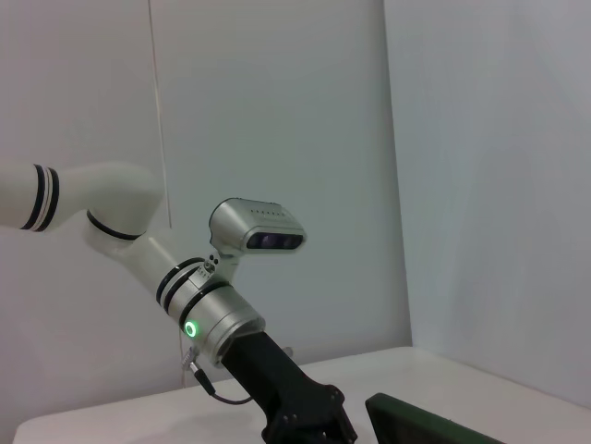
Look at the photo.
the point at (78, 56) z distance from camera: 74.8 centimetres
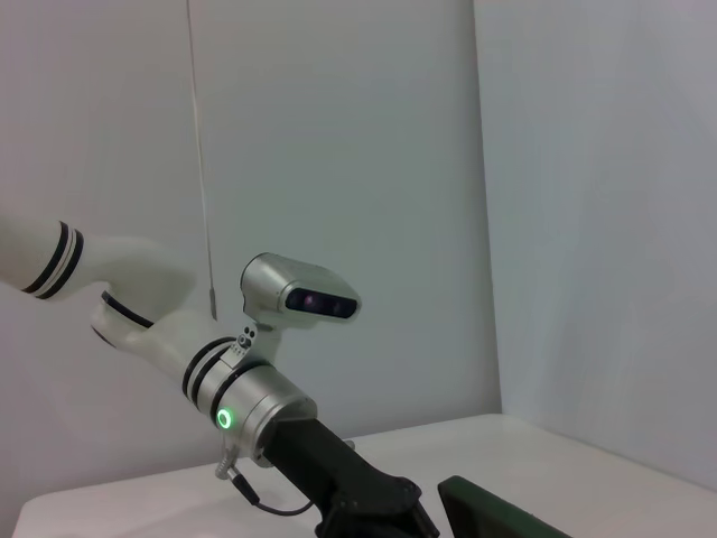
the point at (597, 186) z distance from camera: 73.4 centimetres
